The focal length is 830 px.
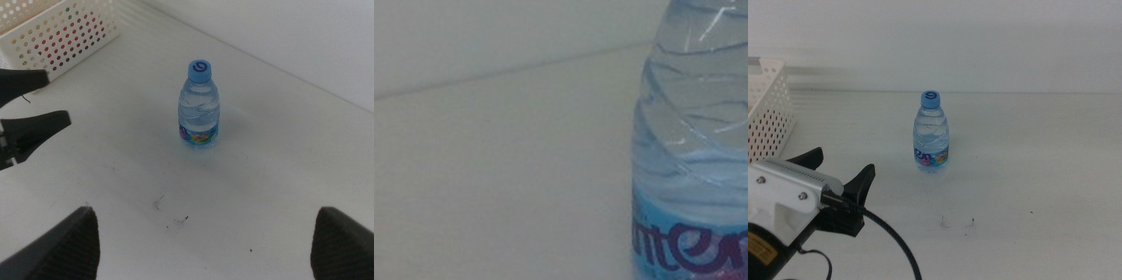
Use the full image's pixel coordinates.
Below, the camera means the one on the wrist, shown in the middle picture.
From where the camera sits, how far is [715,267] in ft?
0.998

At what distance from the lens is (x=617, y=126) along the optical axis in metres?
0.462

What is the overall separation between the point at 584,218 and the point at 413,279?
0.083m

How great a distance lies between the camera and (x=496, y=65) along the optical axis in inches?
21.02

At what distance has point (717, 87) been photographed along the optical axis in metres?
0.277

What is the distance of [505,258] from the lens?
376 mm

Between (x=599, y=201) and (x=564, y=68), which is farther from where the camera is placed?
(x=564, y=68)

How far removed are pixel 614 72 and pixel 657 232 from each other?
0.215 metres

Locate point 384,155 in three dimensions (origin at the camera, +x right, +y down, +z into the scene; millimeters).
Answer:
(-93, 8, 450)

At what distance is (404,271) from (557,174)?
95 mm

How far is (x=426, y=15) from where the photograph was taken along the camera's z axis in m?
0.501

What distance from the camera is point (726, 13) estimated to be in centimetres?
27.0

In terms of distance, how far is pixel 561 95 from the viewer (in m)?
0.494

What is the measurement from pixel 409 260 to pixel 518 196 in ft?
0.207

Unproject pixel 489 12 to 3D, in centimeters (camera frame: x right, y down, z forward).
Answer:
(-4.4, -7.9, 51.3)

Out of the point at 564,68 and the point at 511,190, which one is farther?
the point at 564,68

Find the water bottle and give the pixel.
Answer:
[723, 131]
